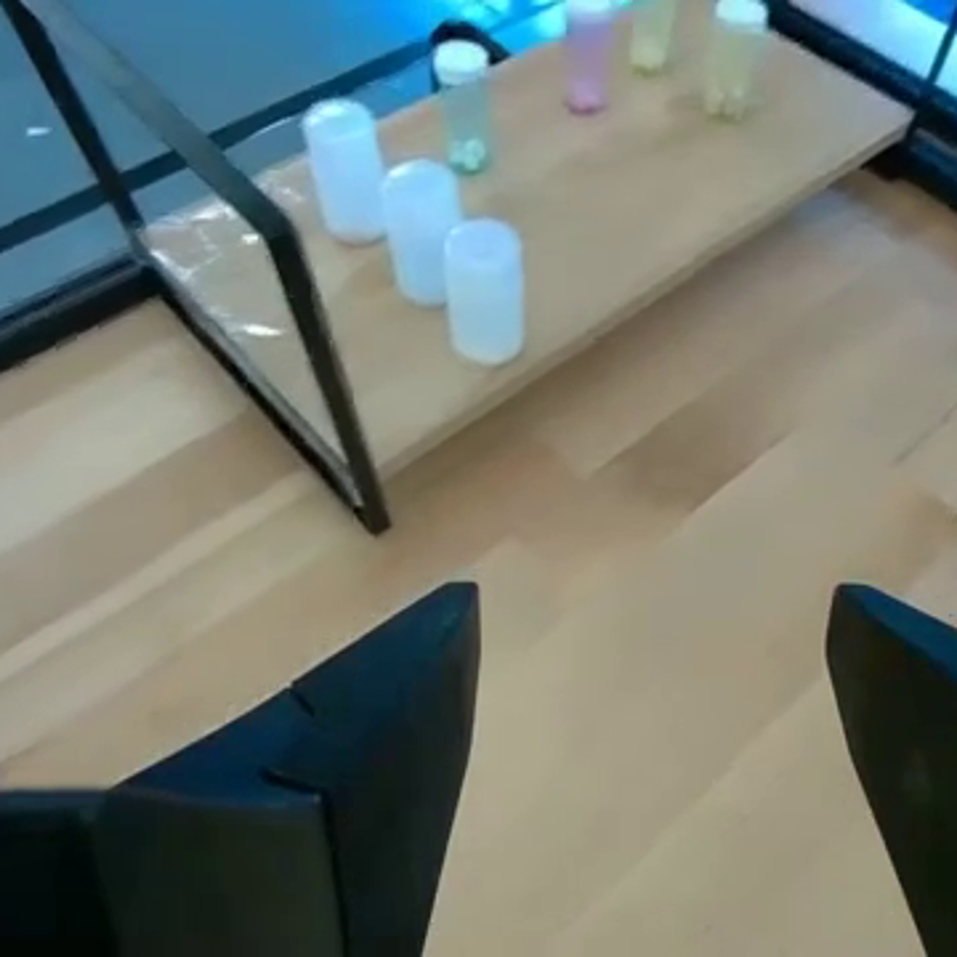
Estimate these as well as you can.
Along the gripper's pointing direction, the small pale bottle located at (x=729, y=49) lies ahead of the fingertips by 0.425 m.
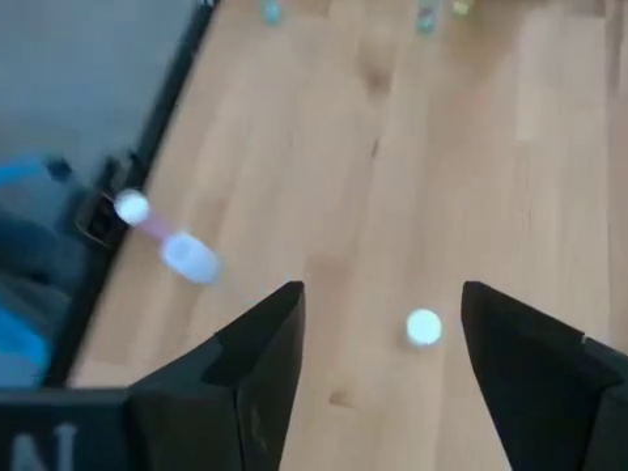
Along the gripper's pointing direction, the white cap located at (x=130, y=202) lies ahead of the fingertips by 0.267 m.
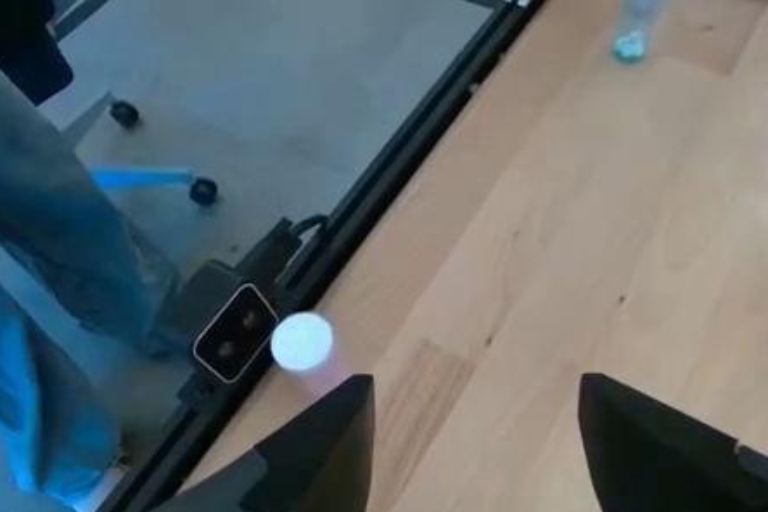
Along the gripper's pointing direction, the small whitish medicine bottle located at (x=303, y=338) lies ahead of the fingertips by 0.125 m.
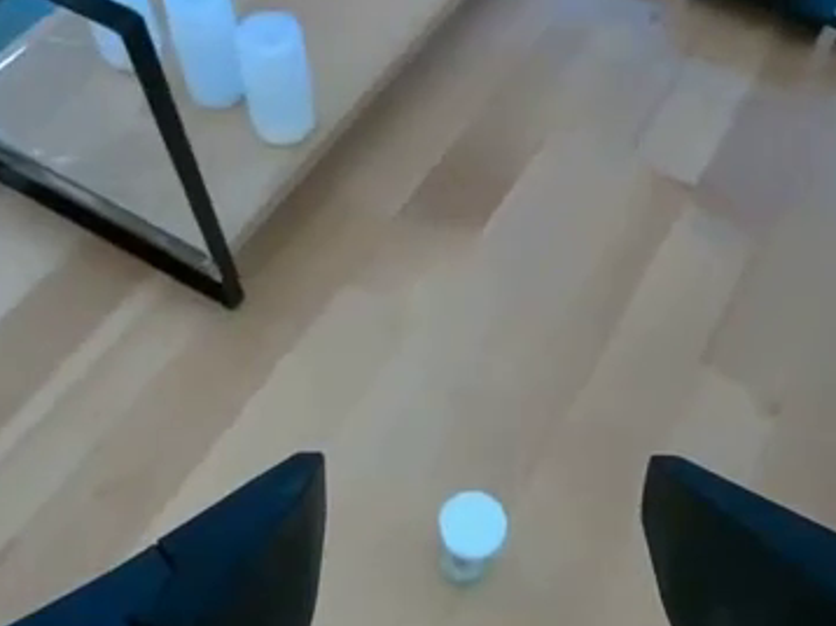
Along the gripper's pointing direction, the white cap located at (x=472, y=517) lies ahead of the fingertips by 0.163 m.
